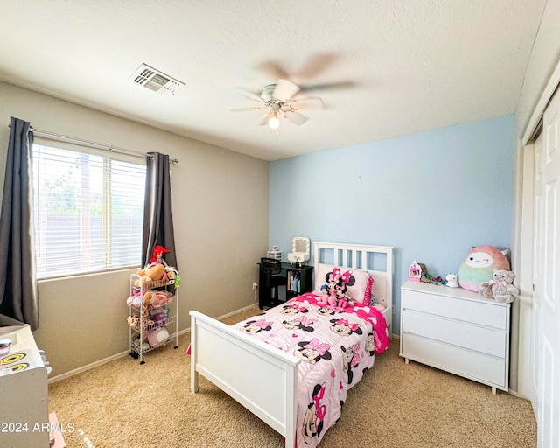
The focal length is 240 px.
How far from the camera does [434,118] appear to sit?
245 cm

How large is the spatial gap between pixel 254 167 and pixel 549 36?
133 inches

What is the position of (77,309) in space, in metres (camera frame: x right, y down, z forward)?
(-1.92, 0.81, 2.29)

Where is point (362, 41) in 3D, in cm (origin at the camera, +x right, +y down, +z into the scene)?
(48, -107, 142)

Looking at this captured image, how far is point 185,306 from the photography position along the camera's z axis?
10.2 ft

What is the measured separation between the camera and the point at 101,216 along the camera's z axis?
2.44 m

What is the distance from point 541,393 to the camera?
136 centimetres

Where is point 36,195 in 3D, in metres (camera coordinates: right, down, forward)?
(-2.08, -0.24, 2.06)

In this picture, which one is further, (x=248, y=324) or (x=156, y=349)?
(x=156, y=349)

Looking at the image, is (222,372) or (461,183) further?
(461,183)

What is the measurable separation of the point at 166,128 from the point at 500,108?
3.41m

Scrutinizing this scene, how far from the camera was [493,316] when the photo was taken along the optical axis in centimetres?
204

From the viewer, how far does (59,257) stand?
2.20 metres

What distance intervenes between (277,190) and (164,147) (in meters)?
1.90

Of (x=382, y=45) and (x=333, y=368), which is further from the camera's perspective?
(x=333, y=368)

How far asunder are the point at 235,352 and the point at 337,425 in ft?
2.93

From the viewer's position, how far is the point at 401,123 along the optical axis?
2594 mm

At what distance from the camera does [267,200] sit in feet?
14.1

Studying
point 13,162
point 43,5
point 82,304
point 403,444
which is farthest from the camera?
point 82,304

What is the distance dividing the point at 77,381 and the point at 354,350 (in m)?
2.48

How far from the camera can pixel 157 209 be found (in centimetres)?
271

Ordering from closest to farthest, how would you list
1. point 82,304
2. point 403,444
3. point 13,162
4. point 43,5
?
point 43,5 < point 403,444 < point 13,162 < point 82,304

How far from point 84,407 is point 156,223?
1.66 meters
